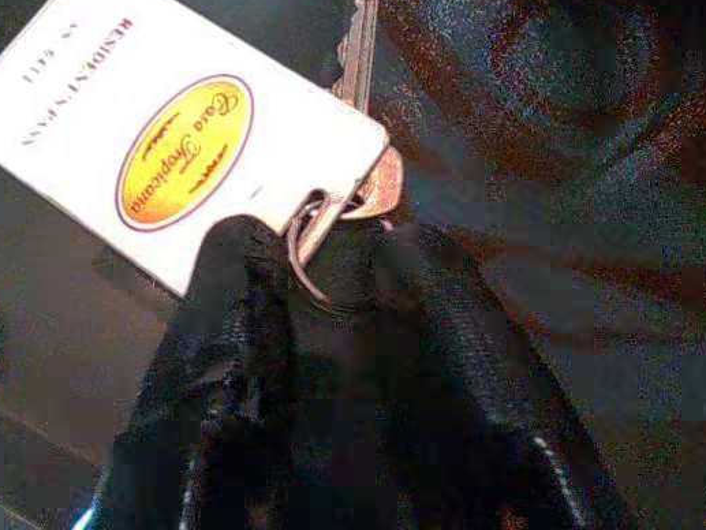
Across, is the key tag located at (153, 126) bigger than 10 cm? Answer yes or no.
no

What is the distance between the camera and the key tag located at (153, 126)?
12 cm

